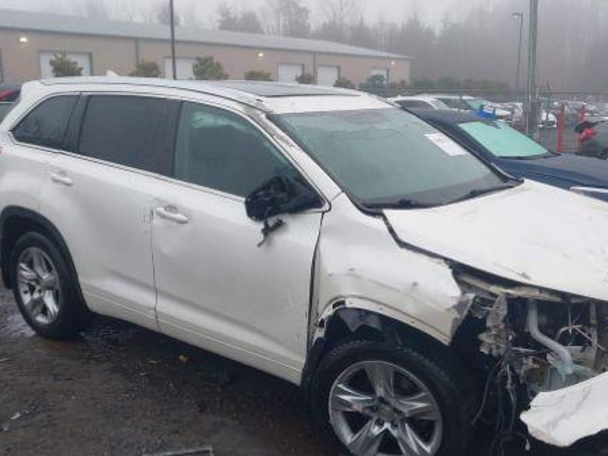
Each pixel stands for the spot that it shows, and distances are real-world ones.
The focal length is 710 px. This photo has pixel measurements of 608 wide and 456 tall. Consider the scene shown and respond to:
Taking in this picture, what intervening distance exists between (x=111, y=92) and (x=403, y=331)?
103 inches

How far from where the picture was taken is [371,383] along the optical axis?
131 inches

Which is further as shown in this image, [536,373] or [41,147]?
[41,147]

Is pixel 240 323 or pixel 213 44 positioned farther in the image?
pixel 213 44

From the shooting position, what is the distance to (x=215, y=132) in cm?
402

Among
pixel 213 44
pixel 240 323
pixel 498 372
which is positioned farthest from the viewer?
pixel 213 44

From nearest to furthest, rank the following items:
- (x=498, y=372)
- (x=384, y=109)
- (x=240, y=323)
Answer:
(x=498, y=372), (x=240, y=323), (x=384, y=109)

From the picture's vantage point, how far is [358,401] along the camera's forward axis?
335 centimetres

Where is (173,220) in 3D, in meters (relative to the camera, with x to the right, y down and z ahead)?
(-0.71, -0.04, 3.93)

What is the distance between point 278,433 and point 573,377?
1614 millimetres

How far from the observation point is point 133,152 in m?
4.34

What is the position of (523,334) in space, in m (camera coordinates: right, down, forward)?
(0.93, 0.45, 2.98)

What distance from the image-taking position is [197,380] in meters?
4.43

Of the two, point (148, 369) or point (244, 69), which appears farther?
point (244, 69)

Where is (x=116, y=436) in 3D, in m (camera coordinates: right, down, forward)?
(-0.99, 1.10, 3.80)

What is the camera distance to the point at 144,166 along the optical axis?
4247 mm

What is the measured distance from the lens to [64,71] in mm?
26335

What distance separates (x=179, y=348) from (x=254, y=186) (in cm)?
170

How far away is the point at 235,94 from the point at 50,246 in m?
1.70

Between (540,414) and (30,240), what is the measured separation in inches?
142

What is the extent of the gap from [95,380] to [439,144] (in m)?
2.58

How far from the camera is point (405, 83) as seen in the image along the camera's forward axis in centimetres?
4629

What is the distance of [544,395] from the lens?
2.79m
